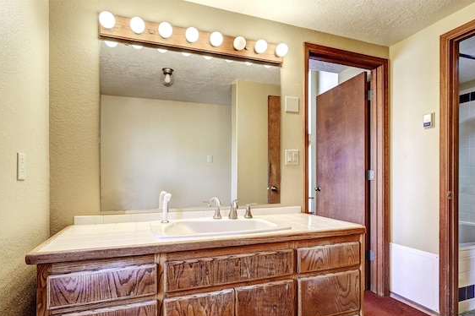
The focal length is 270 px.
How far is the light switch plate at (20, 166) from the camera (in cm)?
116.9
